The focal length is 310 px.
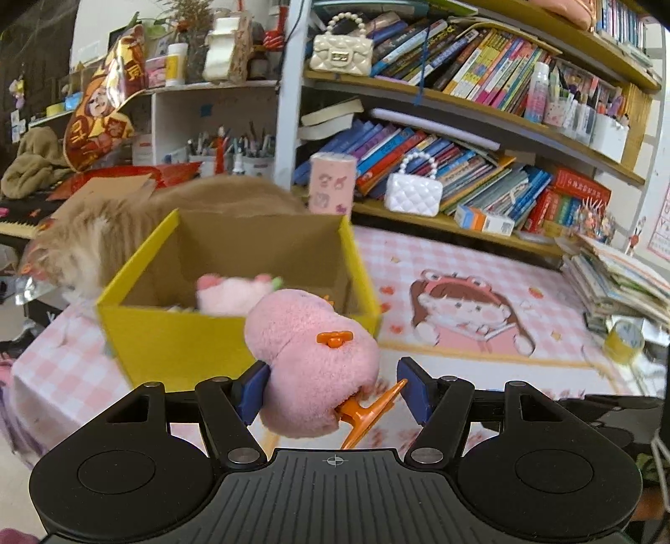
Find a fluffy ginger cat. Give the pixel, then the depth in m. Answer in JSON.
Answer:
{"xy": [126, 218], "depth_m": 0.389}

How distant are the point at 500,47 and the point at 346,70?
14.57 inches

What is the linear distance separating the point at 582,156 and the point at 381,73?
0.566 metres

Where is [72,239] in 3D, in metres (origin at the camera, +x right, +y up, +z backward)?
(-0.387, 0.072, -0.331)

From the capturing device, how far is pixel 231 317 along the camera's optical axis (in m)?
0.218

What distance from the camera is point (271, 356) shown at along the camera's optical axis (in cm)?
12.7

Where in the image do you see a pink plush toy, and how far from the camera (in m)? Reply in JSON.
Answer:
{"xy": [312, 360], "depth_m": 0.116}

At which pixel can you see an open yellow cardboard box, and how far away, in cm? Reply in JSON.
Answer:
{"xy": [176, 335], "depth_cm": 22.3}

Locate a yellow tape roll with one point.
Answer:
(624, 341)

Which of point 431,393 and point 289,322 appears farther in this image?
point 289,322

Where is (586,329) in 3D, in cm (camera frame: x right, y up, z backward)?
(48.1, -8.0, -45.9)

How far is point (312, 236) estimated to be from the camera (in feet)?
1.356

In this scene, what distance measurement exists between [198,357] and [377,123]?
0.629 metres

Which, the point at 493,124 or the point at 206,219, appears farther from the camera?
the point at 493,124

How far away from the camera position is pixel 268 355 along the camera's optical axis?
0.421ft

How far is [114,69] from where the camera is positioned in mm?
528

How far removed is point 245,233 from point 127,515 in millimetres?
394

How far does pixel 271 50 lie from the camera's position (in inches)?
22.93

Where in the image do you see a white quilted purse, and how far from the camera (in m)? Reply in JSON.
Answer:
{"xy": [413, 195], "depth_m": 0.651}

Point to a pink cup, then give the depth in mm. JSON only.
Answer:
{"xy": [331, 184], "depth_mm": 536}

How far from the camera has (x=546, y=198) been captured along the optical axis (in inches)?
25.31

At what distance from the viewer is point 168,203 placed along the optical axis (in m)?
0.429

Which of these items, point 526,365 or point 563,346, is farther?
point 563,346
